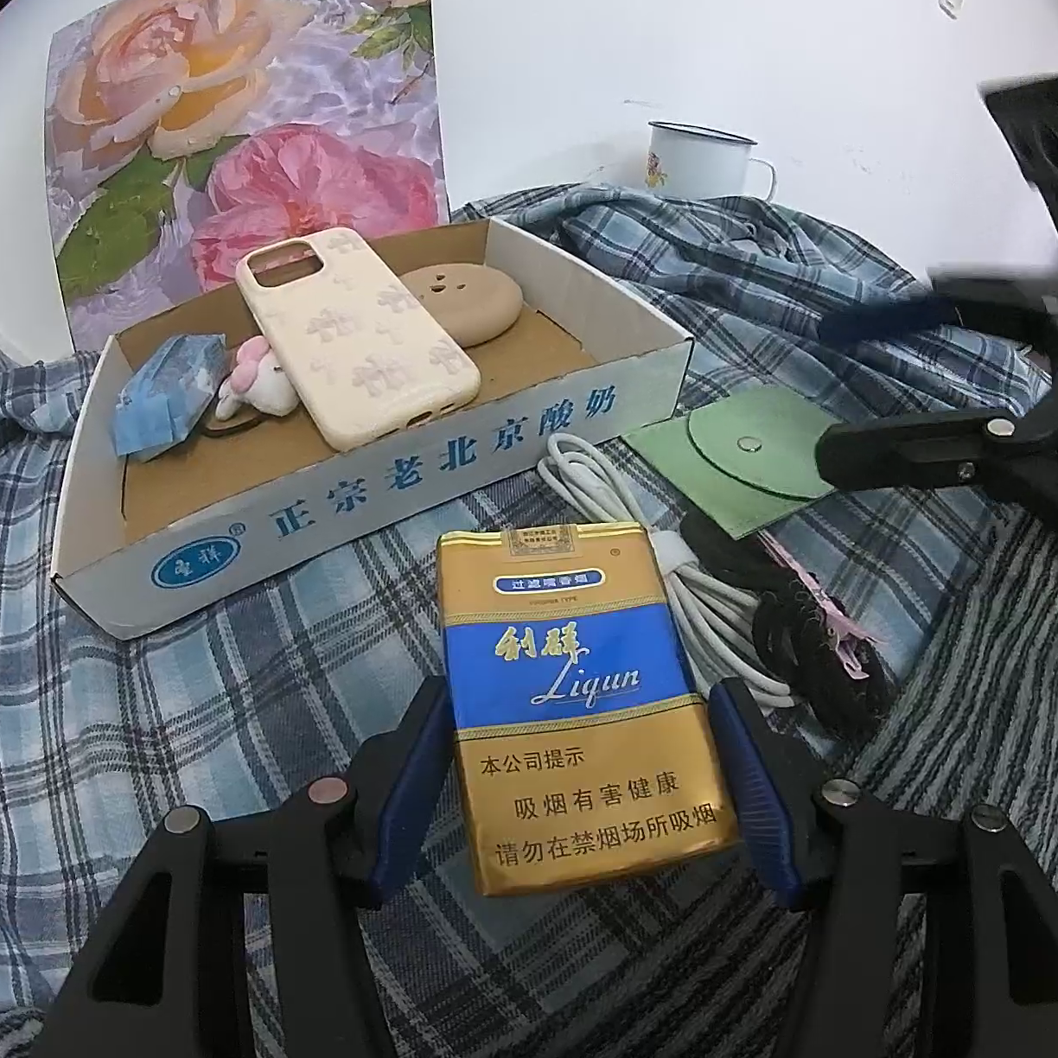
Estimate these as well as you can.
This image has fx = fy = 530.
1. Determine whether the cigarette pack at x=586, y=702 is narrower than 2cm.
no
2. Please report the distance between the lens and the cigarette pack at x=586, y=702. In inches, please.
4.1in
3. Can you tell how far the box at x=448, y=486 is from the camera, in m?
0.172m
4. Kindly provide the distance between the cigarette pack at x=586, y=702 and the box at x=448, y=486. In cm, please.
9.7cm
